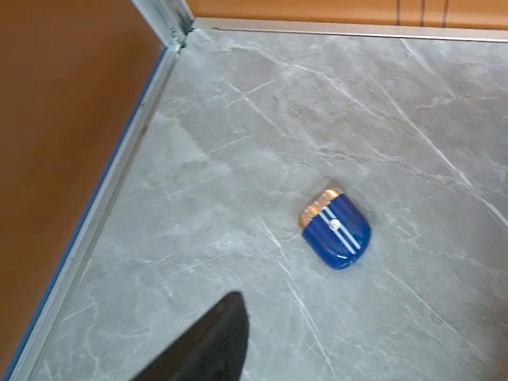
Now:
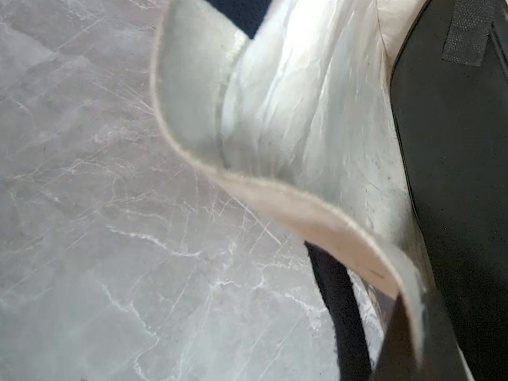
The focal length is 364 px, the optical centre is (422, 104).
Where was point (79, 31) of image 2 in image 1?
[229, 141]
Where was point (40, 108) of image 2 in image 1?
[181, 202]
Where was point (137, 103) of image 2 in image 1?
[258, 221]
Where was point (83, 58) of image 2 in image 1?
[226, 166]
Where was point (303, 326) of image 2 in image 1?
out of view
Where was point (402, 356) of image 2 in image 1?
on the gripper
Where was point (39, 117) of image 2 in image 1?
[178, 210]
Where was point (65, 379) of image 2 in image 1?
out of view
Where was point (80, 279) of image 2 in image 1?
out of view
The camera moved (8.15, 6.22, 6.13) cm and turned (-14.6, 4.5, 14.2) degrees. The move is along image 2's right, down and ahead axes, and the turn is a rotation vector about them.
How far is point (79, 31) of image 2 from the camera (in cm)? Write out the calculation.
Match in image 1: (229, 141)
Lens distortion: small
With the camera's turn undone = (229, 141) rotated by (14.6, -4.5, -14.2) degrees = (197, 100)
Disparity in x = 197 − 79 = 118 px
Pixels from centre = 197 − 422 = -225 px
Depth = (focal length × move right − pixels from centre × move ahead) / disparity = (364 × 8.15 − (-225) × 6.13) / 118 = (2966.6 − (-1379.25)) / 118 = 4345.85 / 118 = 36.8 cm
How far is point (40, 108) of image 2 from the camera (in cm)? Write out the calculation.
Match in image 1: (181, 202)
Lens distortion: small, but non-square pixels can throw off triangulation
Depth ≈ 34.1 cm
